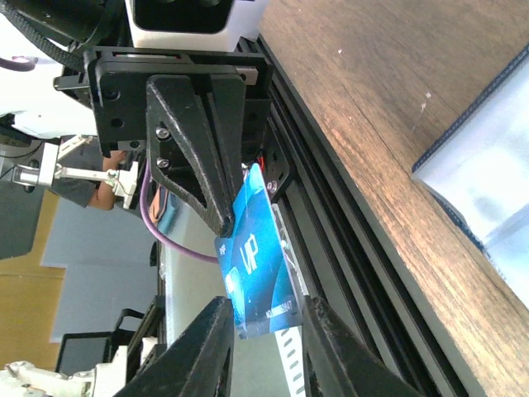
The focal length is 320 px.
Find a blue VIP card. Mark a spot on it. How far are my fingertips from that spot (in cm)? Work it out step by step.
Where the fingertips would meet: pixel (268, 314), depth ≈ 9.5 cm
Blue VIP card: pixel (258, 284), depth ≈ 12.3 cm
Ahead = object depth - fingertip depth = 12.3 - 9.5 = 2.8 cm
Right of the fingertips ≈ -0.3 cm
Down from the fingertips ≈ -0.1 cm
Total distance = √(ahead² + right² + down²) = √(2.8² + (-0.3)² + (-0.1)²) = 2.8 cm
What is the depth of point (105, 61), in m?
0.15
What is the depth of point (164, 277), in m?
0.78
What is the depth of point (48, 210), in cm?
324.9
